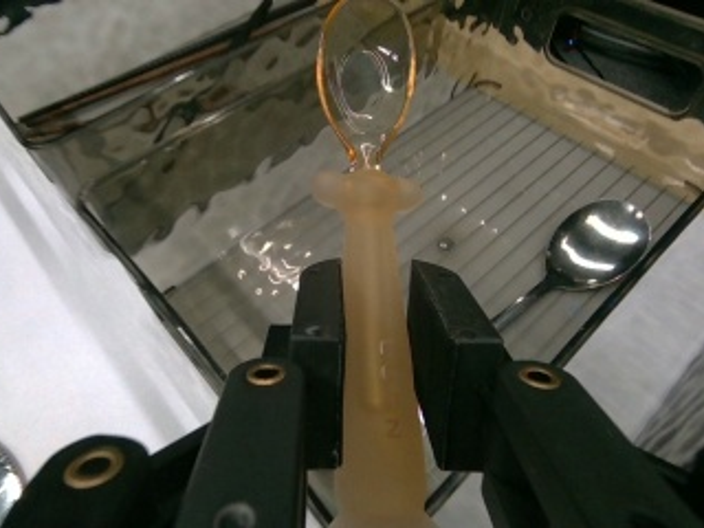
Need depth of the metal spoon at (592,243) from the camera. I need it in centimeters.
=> About 22.3 centimeters
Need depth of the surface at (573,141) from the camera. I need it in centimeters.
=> About 28.9 centimeters
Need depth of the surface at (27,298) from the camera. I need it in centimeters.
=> About 23.1 centimeters
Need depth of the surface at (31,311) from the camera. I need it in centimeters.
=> About 22.7 centimeters
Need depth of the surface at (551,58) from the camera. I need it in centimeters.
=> About 28.4 centimeters
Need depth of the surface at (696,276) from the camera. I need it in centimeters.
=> About 23.4 centimeters
